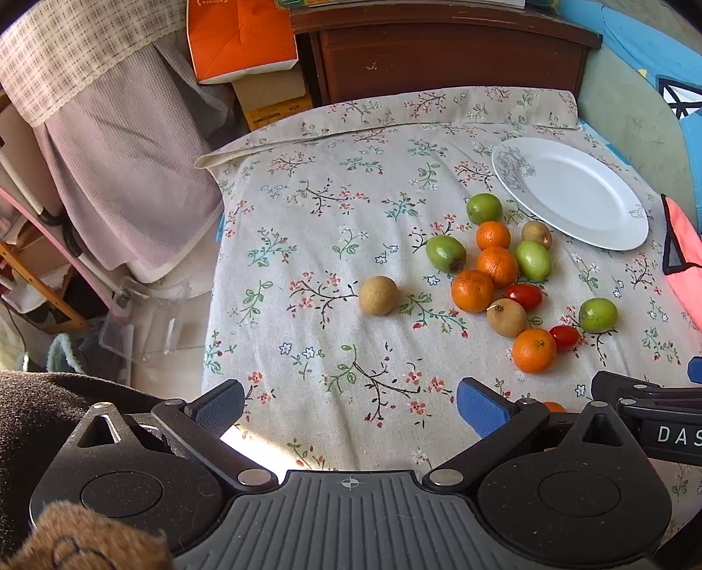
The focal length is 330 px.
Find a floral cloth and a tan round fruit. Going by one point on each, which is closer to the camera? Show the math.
Floral cloth: pixel (337, 197), depth ≈ 32.0 cm
Tan round fruit: pixel (378, 293), depth ≈ 22.6 cm
Comparison: 22.6 < 32.0
Closer to the camera: tan round fruit
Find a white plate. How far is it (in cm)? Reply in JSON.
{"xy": [559, 183], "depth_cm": 30.1}
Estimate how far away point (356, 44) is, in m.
0.330
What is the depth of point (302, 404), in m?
0.211
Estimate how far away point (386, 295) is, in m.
0.227
